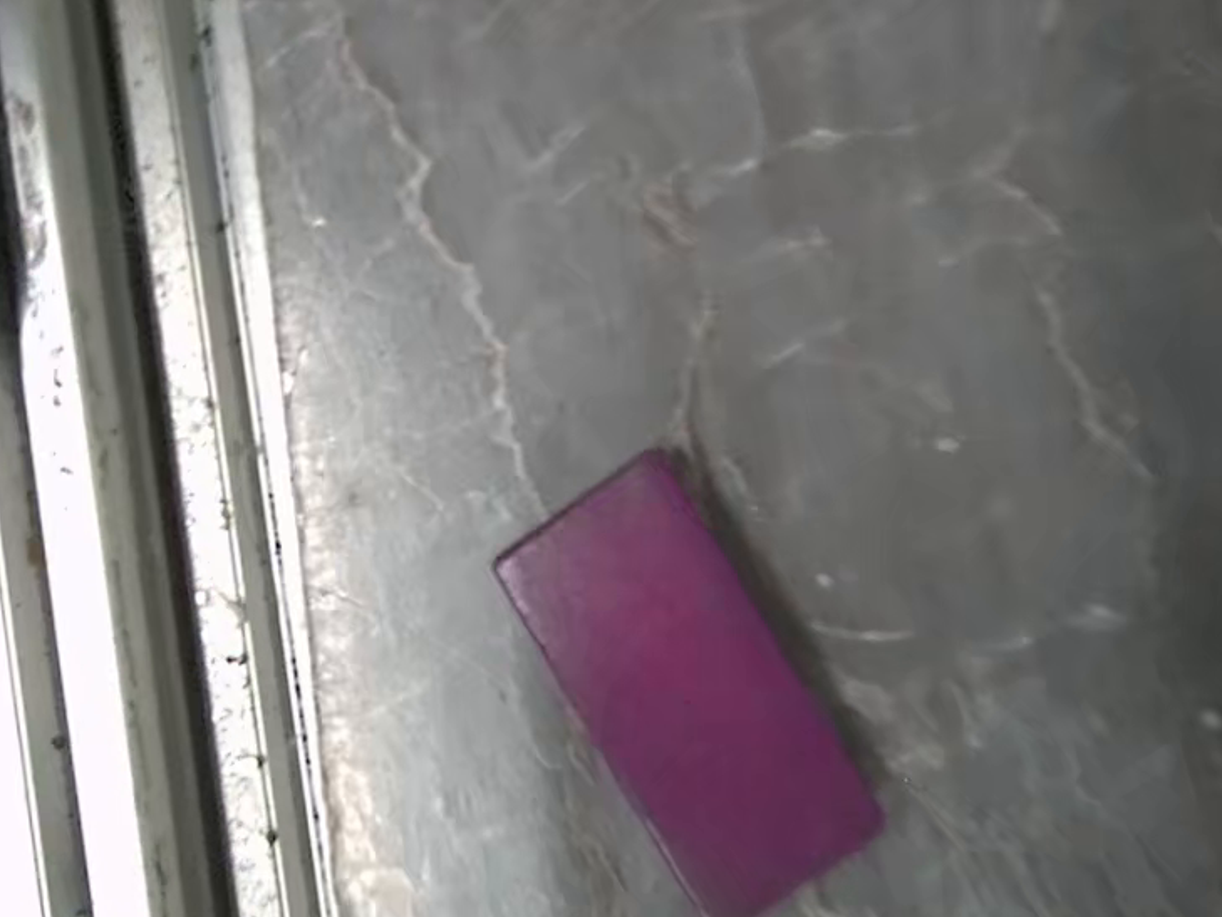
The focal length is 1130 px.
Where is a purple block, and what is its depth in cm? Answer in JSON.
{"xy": [708, 725], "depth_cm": 15.9}
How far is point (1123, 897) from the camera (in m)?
0.165
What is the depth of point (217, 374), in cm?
18.6
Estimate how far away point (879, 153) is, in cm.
17.0
